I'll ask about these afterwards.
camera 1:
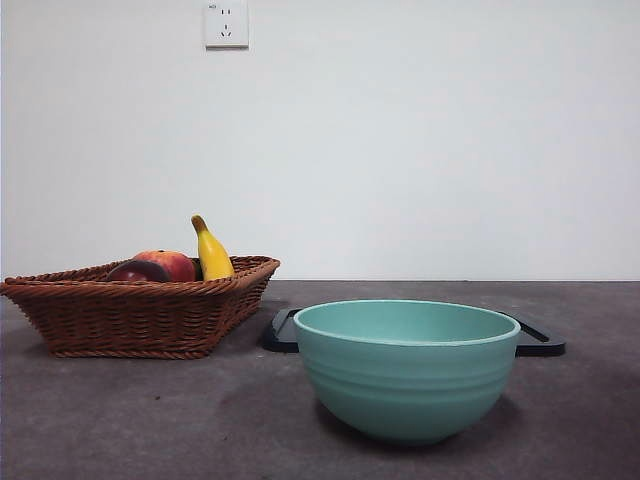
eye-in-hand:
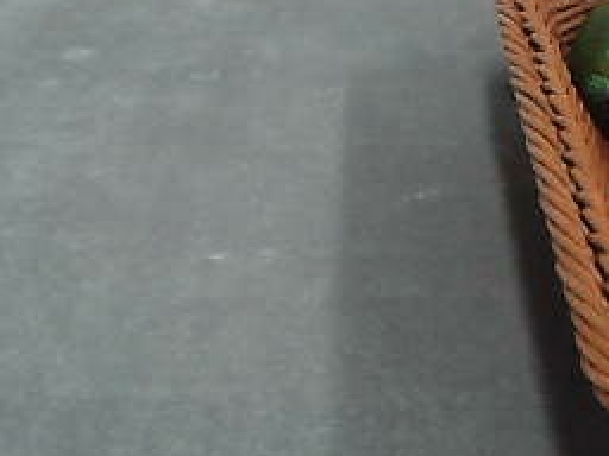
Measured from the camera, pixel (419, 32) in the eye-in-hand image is 21.3 inches away.
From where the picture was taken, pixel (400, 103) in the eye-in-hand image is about 18.6 inches away.
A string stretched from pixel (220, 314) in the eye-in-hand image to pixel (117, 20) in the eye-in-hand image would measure 11.4 inches.
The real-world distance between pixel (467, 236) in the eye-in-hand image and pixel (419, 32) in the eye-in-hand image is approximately 7.5 inches.
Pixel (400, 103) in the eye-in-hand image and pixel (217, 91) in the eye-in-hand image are 3.3 inches apart.
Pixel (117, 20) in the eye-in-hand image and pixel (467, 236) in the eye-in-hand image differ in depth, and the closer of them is pixel (467, 236) in the eye-in-hand image.
